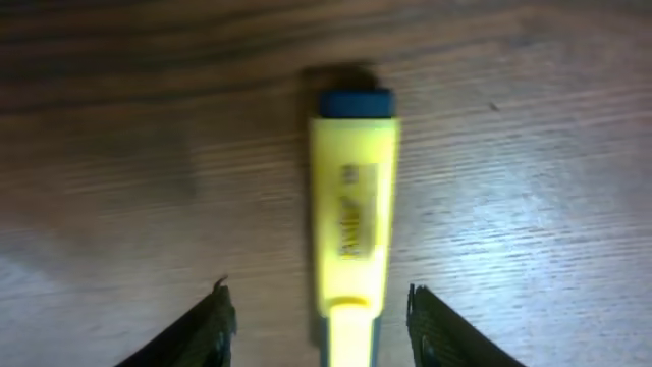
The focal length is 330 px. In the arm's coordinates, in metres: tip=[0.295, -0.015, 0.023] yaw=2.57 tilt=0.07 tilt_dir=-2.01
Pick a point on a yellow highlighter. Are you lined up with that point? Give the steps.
Yellow highlighter: at (350, 224)
Spot straight below the gripper: (323, 261)
Offset right in the image ≈ 0.009 m
Offset up in the image ≈ 0.015 m
Image right, in the arm's axes = (cos(yaw), sin(yaw)) = (cos(2.57), sin(2.57)) = (-0.841, 0.541)
Image up, in the arm's axes = (-sin(yaw), cos(yaw)) = (-0.541, -0.841)
Move = offset right × image right + offset up × image up = 0.009 × (-0.841, 0.541) + 0.015 × (-0.541, -0.841) = (-0.016, -0.008) m
New position = tip + move = (0.295, -0.015) + (-0.016, -0.008) = (0.279, -0.023) m
Length of the move = √((-0.016)² + (-0.008)²) = 0.018 m
Lined up (within 0.02 m)? 0.018 < 0.02, so yes
